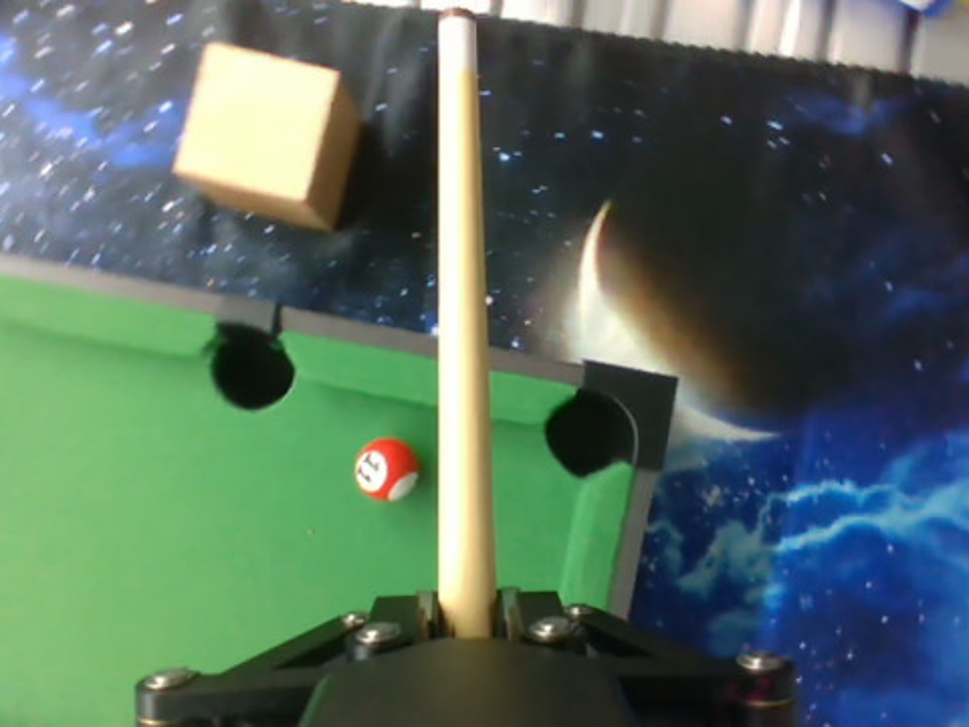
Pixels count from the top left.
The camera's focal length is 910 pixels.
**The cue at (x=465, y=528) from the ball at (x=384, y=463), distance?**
Around 18.7 centimetres, point to point.

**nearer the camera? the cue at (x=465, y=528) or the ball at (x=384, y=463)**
The cue is the nearer one.

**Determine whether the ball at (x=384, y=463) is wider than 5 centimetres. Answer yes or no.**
no

